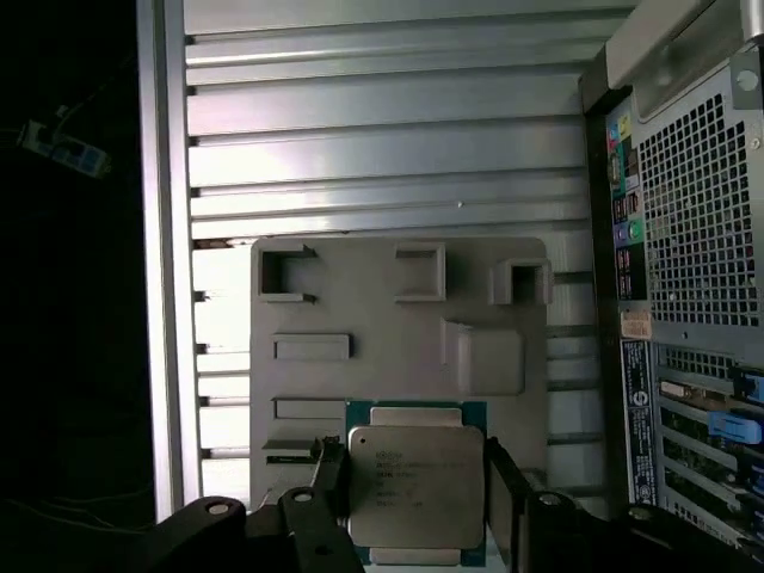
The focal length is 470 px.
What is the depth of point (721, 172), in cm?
22.1
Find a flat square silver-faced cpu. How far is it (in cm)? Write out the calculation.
Location: (414, 484)
Endpoints: (416, 426), (416, 548)
Size in the image = 548 - 426 = 122 px
Actual size ~ 3.8 cm
Depth = focal length * actual size / size in the image = 470 * 3.8 / 122 = 14.6 cm
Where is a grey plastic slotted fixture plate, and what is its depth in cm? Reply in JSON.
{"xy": [394, 324], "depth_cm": 34.5}
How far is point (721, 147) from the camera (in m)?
0.221
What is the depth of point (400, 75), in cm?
35.5
